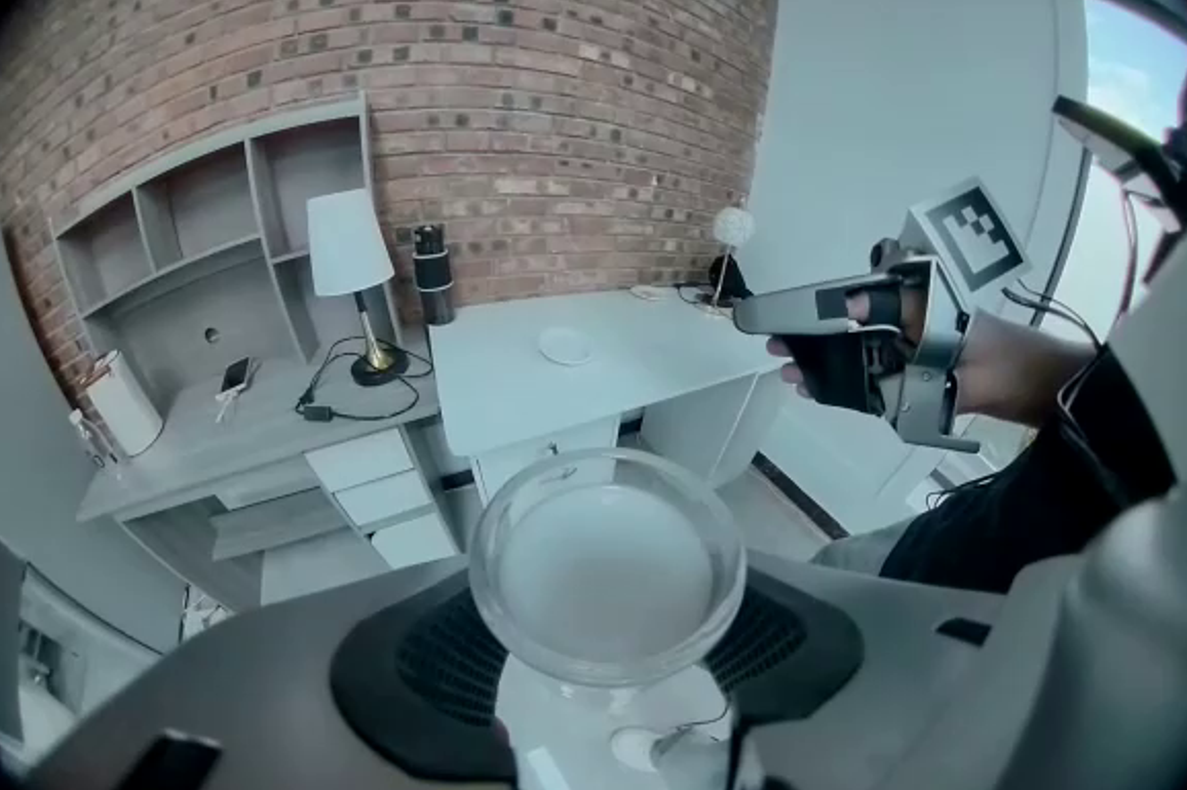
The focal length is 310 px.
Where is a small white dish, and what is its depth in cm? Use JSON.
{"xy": [567, 345], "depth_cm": 72.6}
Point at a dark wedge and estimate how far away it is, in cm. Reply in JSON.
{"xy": [840, 370], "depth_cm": 19.6}
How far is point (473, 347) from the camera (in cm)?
68.7
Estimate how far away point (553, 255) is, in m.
0.929
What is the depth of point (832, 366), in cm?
19.9
